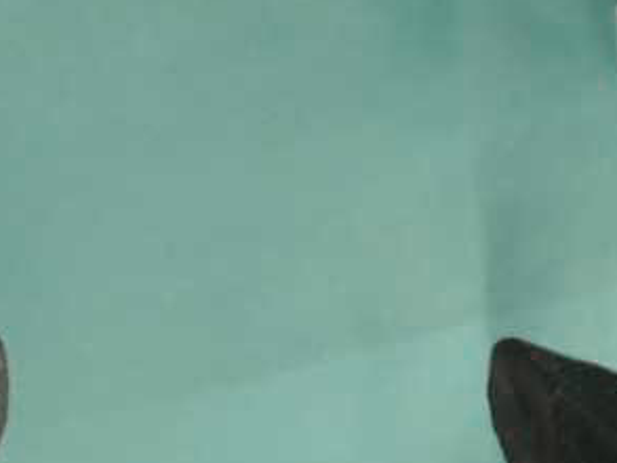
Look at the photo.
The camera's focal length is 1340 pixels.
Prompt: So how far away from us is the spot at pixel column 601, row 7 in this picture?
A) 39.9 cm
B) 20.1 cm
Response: A)

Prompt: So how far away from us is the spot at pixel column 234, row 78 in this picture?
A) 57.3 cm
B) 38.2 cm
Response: B)

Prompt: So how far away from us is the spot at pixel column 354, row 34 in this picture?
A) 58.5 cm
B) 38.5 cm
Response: B)

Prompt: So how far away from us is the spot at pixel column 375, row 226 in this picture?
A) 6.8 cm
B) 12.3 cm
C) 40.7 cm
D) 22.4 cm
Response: C)

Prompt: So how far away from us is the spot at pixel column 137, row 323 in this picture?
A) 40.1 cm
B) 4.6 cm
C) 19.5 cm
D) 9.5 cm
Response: A)

